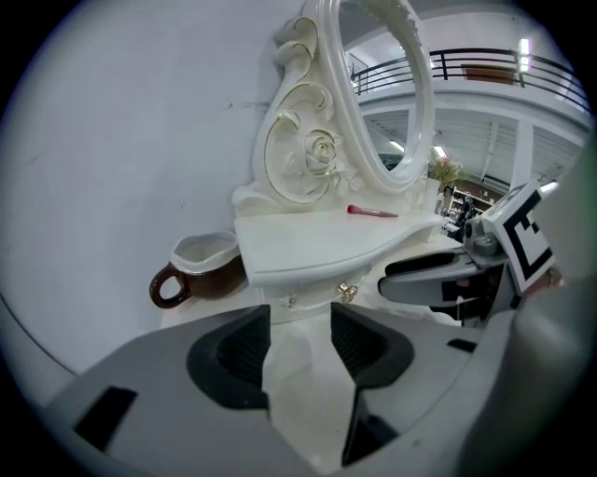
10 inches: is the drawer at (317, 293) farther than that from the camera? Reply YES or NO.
NO
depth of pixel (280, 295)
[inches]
about 5.2 inches
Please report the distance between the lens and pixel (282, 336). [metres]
about 0.134 metres
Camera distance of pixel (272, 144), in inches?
about 6.3 inches
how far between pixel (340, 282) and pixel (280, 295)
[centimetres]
about 6.7 centimetres
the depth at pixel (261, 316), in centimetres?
about 8.1 centimetres
